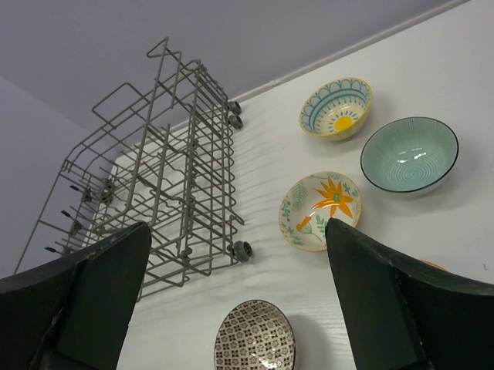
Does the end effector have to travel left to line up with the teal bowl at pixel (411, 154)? No
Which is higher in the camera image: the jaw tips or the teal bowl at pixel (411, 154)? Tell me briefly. The teal bowl at pixel (411, 154) is higher in the camera image.
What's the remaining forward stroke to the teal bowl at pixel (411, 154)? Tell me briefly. Estimated 22 cm.
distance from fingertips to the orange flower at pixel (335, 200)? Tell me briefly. Something like 33 cm.
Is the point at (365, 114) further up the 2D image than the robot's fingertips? Yes.
